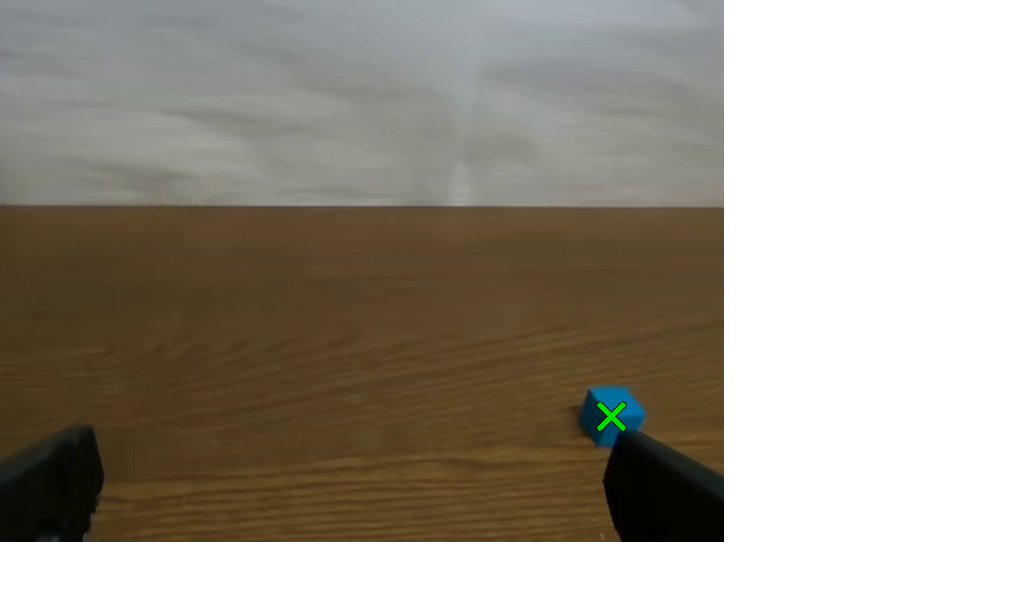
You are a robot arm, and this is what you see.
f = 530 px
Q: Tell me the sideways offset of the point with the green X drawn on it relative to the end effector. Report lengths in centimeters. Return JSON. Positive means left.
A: {"left_cm": -15.4}
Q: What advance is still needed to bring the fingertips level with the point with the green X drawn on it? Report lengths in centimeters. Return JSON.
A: {"value_cm": 19.2}
